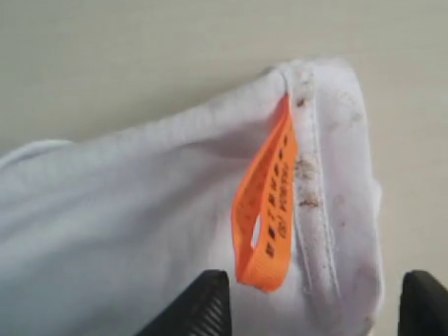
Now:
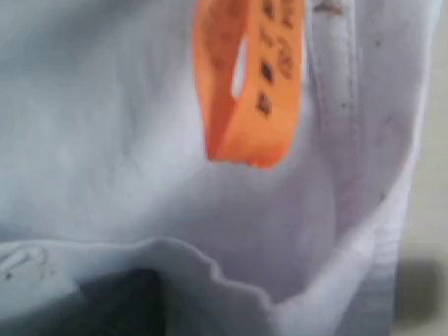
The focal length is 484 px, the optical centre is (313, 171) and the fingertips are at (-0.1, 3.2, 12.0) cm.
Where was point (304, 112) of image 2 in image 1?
[296, 275]
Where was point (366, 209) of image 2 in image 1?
out of view
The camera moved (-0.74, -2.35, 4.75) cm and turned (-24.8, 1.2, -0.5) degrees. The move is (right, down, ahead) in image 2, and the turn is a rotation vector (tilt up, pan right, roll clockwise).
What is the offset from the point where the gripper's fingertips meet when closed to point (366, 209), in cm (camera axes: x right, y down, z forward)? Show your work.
Same point in image 1: out of view, so can't triangulate
Estimated depth: about 11.5 cm
Right of the camera = (x - centre x) * depth / focal length = (366 - 313) * 11.5 / 484 = 1.3 cm
Down from the camera = (y - centre y) * depth / focal length = (209 - 171) * 11.5 / 484 = 0.9 cm
Offset = (right, down, depth) - fingertips = (1.3, 0.9, 11.5) - (-0.1, 3.2, 12.0) = (1.4, -2.3, -0.5) cm
Is that point where the fingertips would close? no
